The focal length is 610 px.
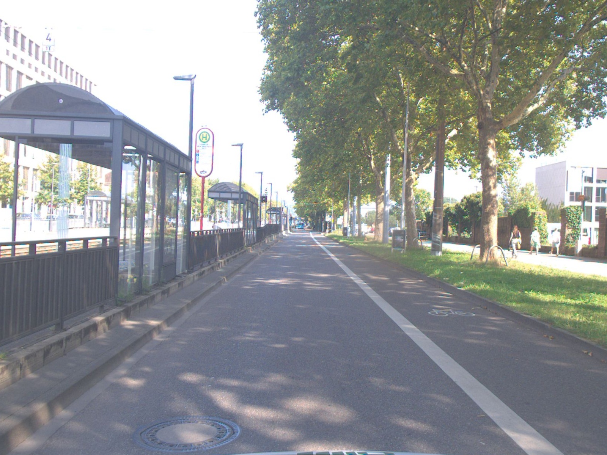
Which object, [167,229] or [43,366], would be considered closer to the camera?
[43,366]

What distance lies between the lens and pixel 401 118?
3440 centimetres

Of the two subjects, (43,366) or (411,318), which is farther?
(411,318)

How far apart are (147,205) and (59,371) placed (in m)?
4.61

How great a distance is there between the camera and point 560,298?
39.9 ft

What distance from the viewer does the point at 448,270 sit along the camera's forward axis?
1784cm

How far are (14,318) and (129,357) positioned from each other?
65.7 inches

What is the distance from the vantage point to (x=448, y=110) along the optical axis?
103ft

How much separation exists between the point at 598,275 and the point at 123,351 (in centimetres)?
1670

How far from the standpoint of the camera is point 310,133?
3670cm

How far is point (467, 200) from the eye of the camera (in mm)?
56207

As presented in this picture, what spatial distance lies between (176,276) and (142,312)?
3362mm

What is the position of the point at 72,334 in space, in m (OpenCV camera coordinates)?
(-2.44, 1.08, 6.50)

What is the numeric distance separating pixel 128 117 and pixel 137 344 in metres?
4.57

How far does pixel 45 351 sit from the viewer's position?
19.2 feet

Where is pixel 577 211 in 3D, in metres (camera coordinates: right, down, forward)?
(15.98, -0.89, 35.53)

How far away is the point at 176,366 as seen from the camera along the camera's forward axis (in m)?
6.69

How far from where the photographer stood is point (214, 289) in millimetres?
13895

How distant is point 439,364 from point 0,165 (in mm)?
62057

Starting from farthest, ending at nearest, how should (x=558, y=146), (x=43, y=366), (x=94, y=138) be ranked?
1. (x=558, y=146)
2. (x=94, y=138)
3. (x=43, y=366)

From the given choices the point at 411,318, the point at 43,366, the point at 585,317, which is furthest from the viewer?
the point at 411,318

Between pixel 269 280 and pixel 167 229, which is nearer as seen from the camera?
pixel 167 229

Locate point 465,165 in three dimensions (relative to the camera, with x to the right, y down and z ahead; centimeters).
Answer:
(1344, -492, 5070)
